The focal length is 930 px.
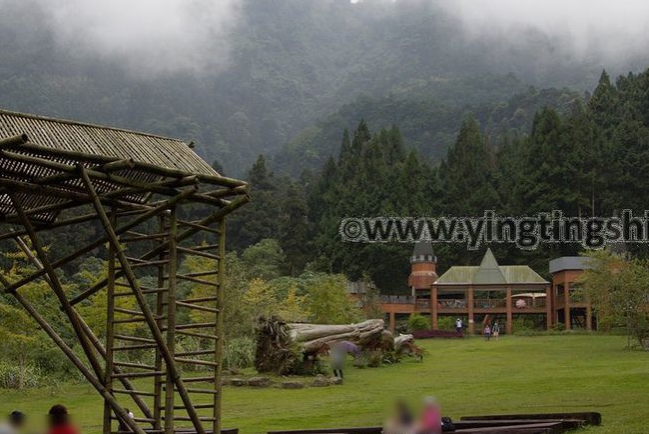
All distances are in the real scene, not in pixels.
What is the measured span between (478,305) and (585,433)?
46214 mm

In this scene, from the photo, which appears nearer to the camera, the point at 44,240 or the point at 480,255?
the point at 44,240

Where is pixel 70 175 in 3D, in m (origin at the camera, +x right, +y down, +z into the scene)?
(-2.41, -0.39, 8.66)

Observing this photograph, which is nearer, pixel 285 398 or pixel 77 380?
pixel 285 398

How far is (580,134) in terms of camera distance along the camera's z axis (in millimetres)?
76530

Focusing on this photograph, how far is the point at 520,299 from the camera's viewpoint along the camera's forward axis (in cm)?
6384

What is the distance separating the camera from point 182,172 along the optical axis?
30.7ft

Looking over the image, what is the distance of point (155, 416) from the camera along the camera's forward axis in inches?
387

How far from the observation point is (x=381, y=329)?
123ft

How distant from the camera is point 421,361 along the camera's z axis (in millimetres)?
39309

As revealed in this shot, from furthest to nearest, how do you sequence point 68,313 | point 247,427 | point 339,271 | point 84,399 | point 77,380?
point 339,271 → point 77,380 → point 84,399 → point 247,427 → point 68,313

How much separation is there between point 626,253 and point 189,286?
2720cm

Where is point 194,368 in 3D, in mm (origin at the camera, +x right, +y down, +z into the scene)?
(-5001, 5813, 35262)

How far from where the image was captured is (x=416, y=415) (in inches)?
681

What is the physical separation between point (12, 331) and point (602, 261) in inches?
1191

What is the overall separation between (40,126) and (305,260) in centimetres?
6816

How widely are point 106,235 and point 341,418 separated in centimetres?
1364

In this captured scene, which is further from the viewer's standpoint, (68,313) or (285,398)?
(285,398)

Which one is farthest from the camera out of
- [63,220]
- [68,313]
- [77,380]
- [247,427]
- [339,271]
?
[339,271]

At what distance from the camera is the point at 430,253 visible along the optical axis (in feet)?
222

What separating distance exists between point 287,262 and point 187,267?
82.3 ft

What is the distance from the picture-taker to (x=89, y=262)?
164ft

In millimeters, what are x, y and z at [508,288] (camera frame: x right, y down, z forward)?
(11805, 4606, 60675)
